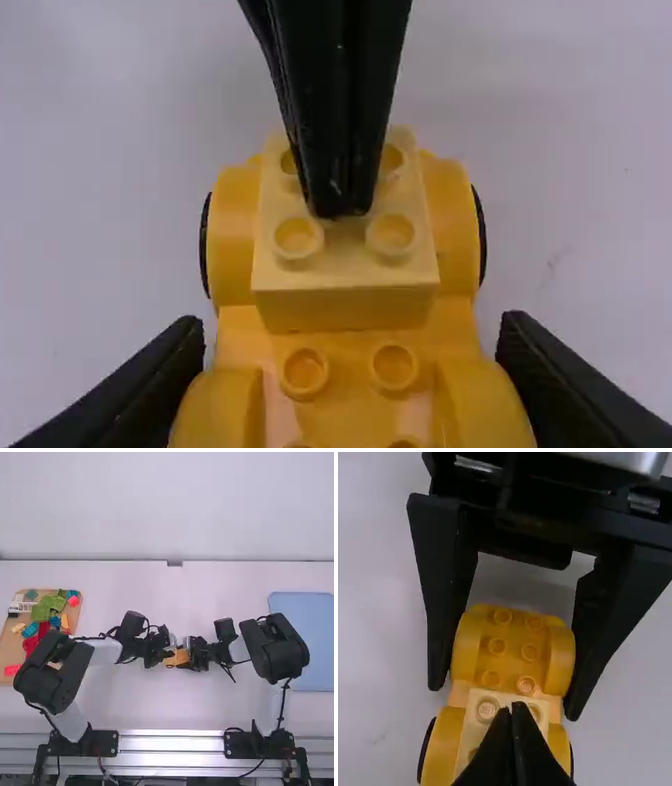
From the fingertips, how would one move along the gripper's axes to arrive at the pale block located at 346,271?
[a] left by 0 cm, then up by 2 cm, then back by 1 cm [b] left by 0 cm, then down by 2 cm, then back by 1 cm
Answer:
[a] left by 0 cm, then up by 2 cm, then back by 1 cm
